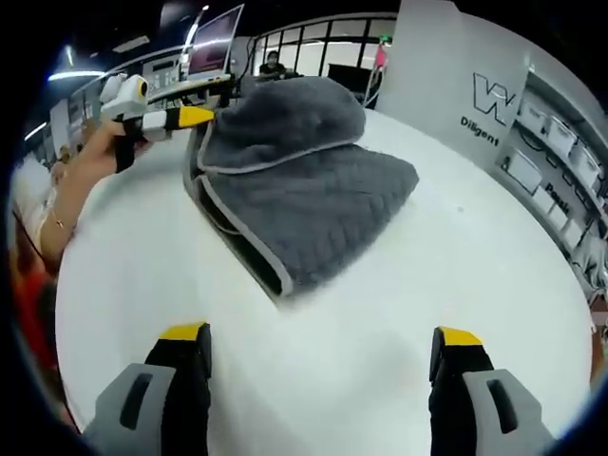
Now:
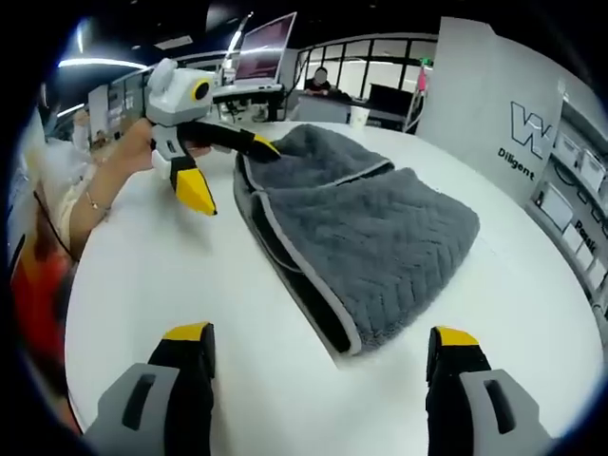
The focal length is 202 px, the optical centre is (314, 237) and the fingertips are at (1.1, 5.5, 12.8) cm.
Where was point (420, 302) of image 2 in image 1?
[353, 245]
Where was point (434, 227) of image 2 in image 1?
[365, 180]
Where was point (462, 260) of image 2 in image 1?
[398, 207]
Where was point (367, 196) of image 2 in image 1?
[299, 159]
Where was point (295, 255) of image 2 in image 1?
[234, 221]
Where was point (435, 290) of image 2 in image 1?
[369, 233]
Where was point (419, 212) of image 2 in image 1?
[350, 168]
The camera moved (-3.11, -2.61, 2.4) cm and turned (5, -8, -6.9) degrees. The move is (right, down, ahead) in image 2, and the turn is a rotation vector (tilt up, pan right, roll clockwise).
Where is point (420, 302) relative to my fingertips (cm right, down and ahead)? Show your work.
Same point in image 1: (353, 245)
Lens distortion: too large to triangulate
Depth ≈ 14.5 cm
Right of the camera ≈ 8.7 cm
Down from the camera ≈ 5.4 cm
From the fingertips = (right, down, depth) - fingertips = (8.7, 5.4, 14.5) - (1.1, 5.5, 12.8) = (7.6, -0.1, 1.7) cm
Is that point where the fingertips would close? no
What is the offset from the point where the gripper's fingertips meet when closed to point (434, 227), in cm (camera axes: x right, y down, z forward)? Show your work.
Same point in image 1: (365, 180)
Lens distortion: too large to triangulate
Depth ≈ 18.3 cm
Right of the camera ≈ 12.4 cm
Down from the camera ≈ -1.0 cm
From the fingertips = (right, down, depth) - fingertips = (12.4, -1.0, 18.3) - (1.1, 5.5, 12.8) = (11.3, -6.5, 5.5) cm
Is that point where the fingertips would close? no
